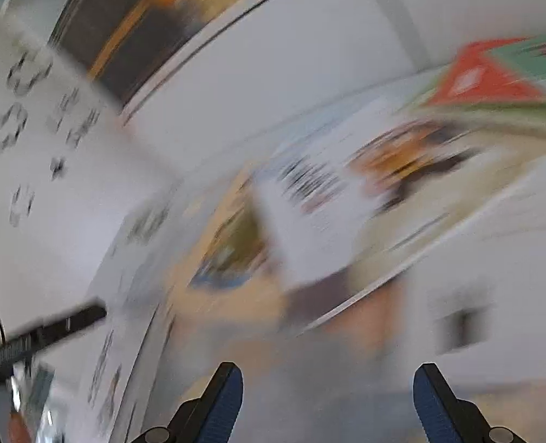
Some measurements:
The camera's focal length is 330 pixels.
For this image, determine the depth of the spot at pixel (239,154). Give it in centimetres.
49.4 centimetres

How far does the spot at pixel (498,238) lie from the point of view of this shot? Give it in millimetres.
136 millimetres

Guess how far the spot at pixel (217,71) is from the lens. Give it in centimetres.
44.2 centimetres

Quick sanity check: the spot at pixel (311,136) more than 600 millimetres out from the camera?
No

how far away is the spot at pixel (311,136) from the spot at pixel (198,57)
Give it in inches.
9.0 inches

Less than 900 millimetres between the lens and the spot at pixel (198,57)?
Yes

